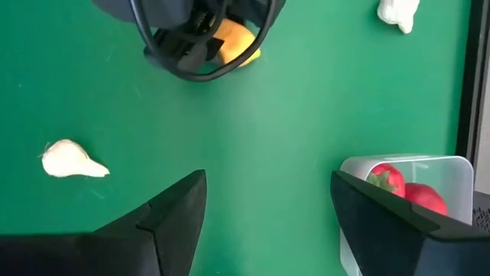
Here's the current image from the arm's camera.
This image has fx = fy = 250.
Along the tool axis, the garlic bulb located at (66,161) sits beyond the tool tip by 6.7 in.
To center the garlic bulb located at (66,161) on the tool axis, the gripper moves 8.8 in left and 2.8 in down.
